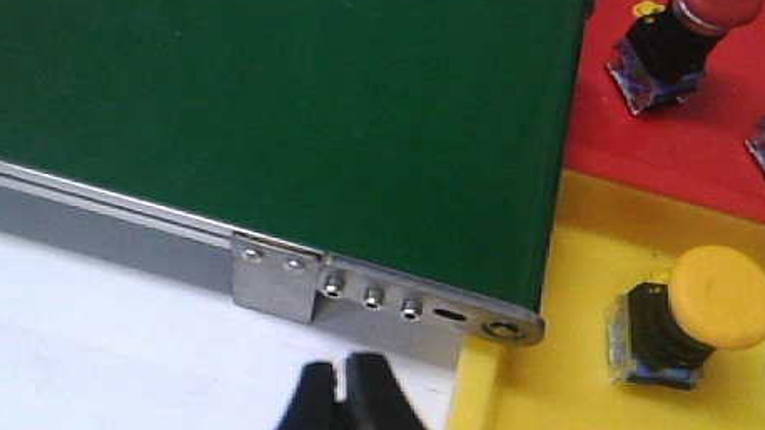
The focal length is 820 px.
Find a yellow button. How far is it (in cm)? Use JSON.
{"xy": [722, 300], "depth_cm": 28.4}
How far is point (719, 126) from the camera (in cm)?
40.6
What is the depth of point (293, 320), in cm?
34.5
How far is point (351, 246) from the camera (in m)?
0.287
